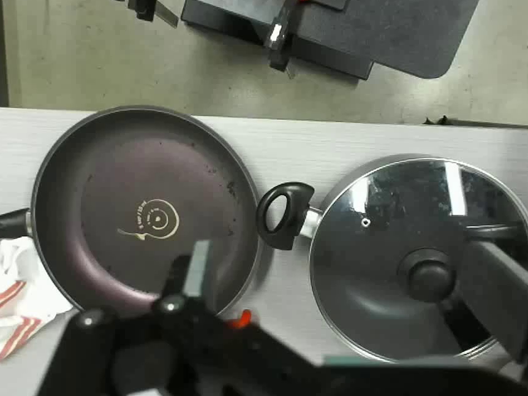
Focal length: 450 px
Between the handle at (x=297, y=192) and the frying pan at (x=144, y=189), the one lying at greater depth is the frying pan.
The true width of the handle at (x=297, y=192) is 5.8 cm.
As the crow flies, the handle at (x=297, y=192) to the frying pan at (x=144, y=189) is 22.6 cm.
